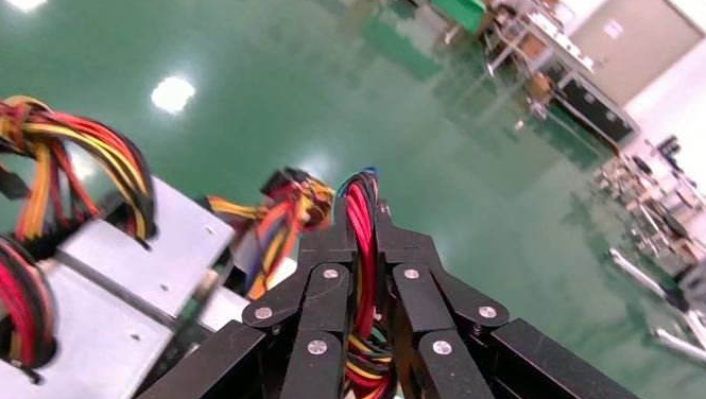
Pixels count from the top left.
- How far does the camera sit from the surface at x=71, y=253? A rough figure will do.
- 22 cm.
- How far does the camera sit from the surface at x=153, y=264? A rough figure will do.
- 24 cm.
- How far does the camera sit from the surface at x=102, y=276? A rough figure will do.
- 22 cm.
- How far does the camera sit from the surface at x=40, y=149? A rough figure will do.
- 25 cm.
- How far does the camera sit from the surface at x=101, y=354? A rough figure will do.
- 21 cm.
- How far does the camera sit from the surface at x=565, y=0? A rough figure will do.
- 677 cm.
